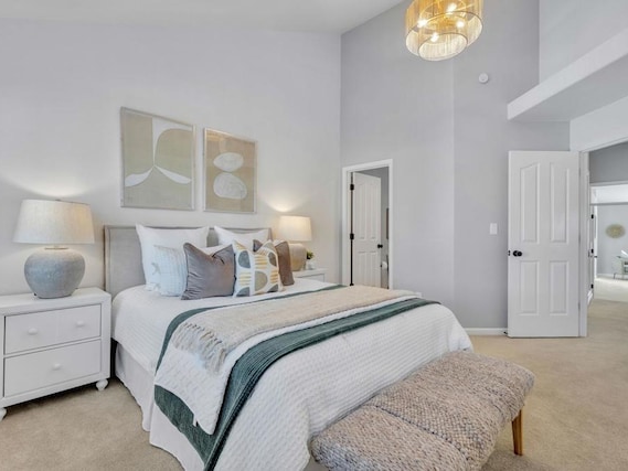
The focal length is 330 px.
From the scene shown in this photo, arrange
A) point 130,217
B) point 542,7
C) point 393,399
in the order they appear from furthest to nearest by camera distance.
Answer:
point 542,7
point 130,217
point 393,399

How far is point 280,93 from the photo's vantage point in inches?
146

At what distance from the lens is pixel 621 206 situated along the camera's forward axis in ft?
29.0

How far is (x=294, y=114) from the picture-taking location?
3850 mm

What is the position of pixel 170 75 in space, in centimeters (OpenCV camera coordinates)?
(-127, -141, 286)

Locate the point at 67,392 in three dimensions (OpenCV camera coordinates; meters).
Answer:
(-1.64, 1.04, 2.15)

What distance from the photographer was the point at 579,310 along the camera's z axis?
3409 mm

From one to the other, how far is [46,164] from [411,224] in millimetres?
3370

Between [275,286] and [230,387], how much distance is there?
1.17 metres

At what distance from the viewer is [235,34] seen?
3.30m

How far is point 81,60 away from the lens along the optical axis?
7.87 ft

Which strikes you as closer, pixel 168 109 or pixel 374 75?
pixel 168 109

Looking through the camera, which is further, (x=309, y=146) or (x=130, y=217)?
(x=309, y=146)

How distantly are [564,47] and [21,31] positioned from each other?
4.54 metres

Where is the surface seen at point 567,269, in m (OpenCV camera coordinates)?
(2.63, 0.36, 3.40)

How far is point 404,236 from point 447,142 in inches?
44.1

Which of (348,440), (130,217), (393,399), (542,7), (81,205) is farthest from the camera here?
(542,7)

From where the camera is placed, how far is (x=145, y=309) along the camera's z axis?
1.95 metres

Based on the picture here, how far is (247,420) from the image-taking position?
3.64ft

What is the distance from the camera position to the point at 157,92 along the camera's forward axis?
109 inches

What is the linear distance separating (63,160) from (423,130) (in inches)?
134

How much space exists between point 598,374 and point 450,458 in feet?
7.82

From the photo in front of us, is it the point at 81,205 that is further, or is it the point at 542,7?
the point at 542,7
